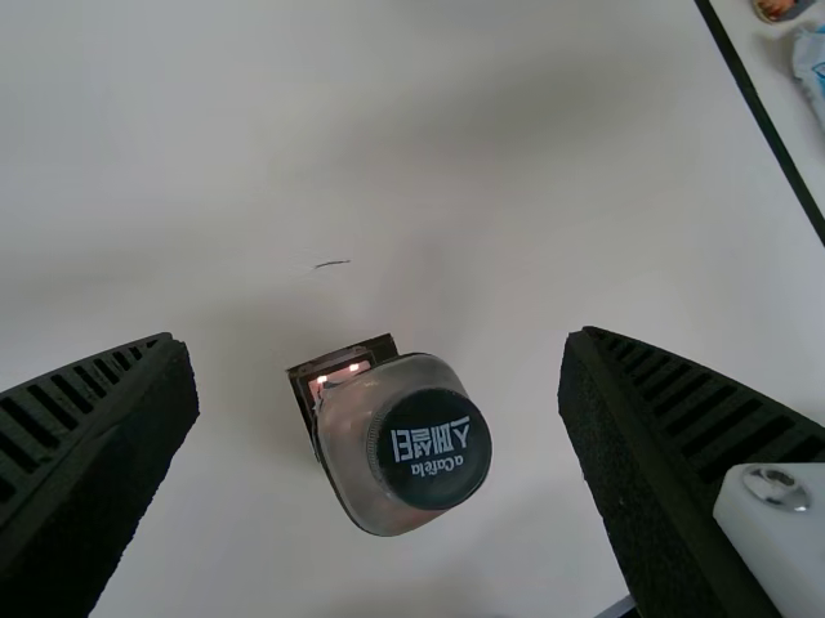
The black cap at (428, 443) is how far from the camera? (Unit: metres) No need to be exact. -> 0.15 metres
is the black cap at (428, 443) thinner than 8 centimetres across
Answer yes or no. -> Yes
